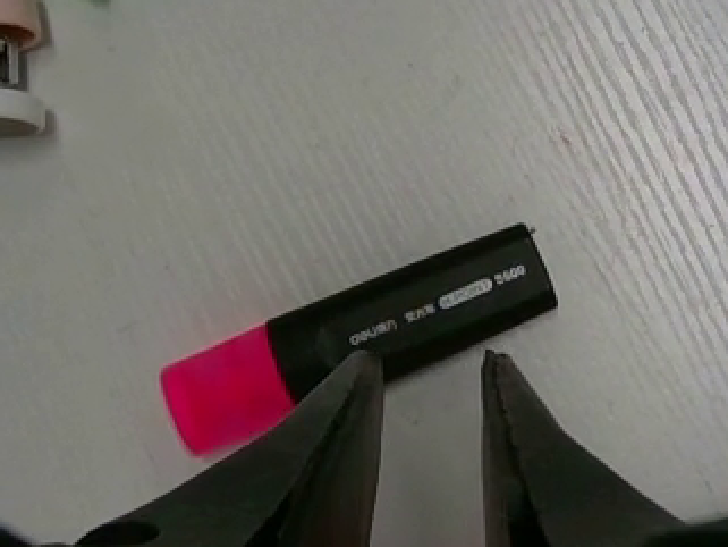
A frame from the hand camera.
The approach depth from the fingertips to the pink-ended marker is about fifty-four millimetres.
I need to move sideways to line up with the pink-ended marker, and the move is seven millimetres left.
